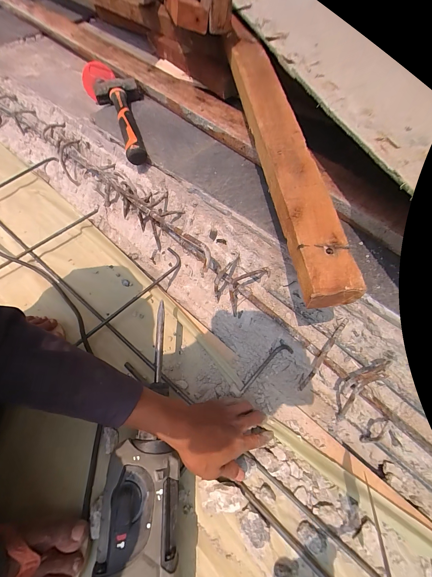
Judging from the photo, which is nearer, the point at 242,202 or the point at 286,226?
the point at 286,226

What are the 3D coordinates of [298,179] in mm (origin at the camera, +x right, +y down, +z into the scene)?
(100, -132, 292)

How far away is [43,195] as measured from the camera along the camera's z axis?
2.096ft

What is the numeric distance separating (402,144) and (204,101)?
407 millimetres

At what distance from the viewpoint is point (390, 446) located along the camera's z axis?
1.223 feet

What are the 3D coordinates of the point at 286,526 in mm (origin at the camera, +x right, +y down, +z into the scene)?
(93, 313, 318)

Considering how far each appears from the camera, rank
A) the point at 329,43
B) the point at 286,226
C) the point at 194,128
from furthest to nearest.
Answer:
the point at 194,128 → the point at 329,43 → the point at 286,226

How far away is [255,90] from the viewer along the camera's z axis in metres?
0.389

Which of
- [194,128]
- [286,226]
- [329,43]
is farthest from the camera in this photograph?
[194,128]

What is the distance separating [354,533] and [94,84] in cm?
94.1

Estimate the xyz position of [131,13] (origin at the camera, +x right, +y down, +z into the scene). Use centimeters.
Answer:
(-21.2, -69.4, 61.0)

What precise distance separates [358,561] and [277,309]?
1.098 feet

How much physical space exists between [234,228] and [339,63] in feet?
1.052

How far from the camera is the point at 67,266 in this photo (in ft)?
1.741

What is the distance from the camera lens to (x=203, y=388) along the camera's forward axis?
40.4cm

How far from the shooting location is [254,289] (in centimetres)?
43.0

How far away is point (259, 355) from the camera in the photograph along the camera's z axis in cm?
43.0

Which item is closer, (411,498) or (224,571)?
(224,571)

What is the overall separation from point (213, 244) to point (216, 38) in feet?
1.263

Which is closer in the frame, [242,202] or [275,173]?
[275,173]

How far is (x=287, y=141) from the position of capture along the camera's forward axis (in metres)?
0.323

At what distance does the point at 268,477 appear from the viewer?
0.343 meters

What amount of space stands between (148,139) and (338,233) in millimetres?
454
